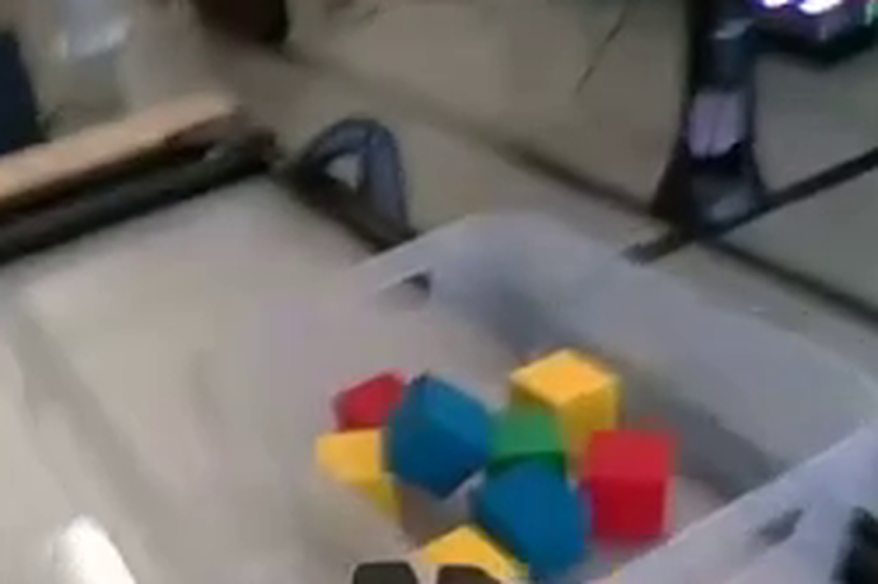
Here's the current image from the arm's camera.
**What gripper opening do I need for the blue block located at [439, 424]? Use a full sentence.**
The span of the blue block located at [439, 424] from edge to edge is 3.7 centimeters.

